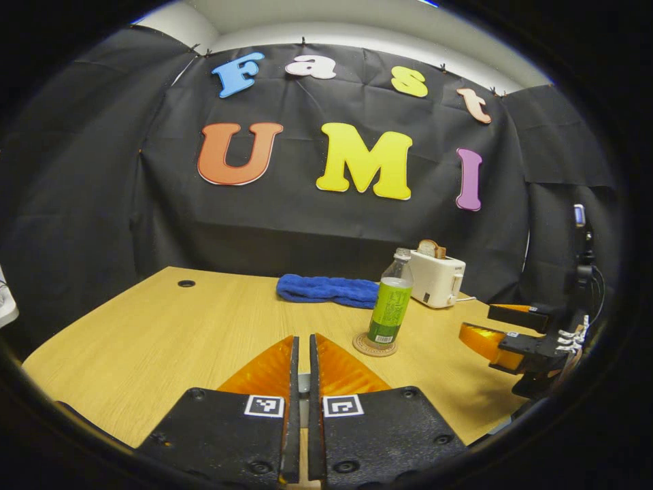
**What's the extra depth of point (189,331) beyond point (354,382) in mm? Answer in a sentence.**
From the viewpoint, point (189,331) is farther than point (354,382) by approximately 222 mm.

**Tell me the distance between point (258,189) and point (354,382). (in mm) Answer in a sentence.**
Point (258,189) and point (354,382) are 686 mm apart.

**How far is point (327,369) from me, looking through this camera in mm? Answer in a sentence.**
The camera sees point (327,369) at a depth of 96 mm.

**How far away does point (292,403) sit from the point where this was shot in mm? Answer in a sentence.**
The depth of point (292,403) is 63 mm.

